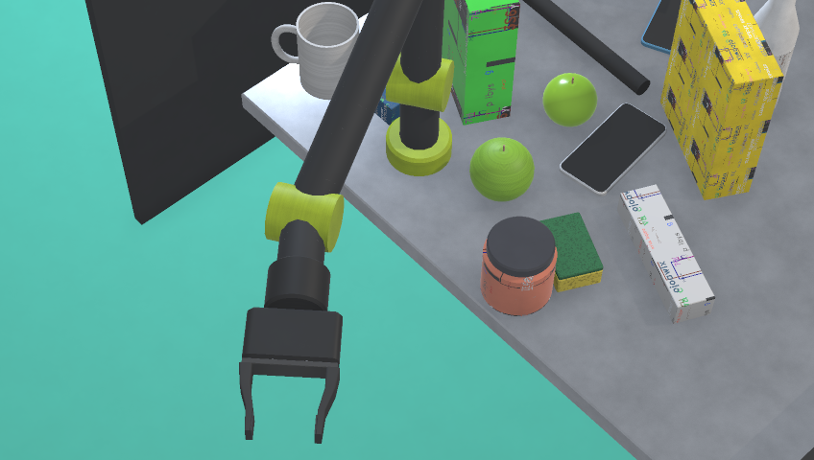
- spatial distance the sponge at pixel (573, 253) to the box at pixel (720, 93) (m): 0.26
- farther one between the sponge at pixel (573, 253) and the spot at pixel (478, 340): spot at pixel (478, 340)
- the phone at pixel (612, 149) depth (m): 1.96
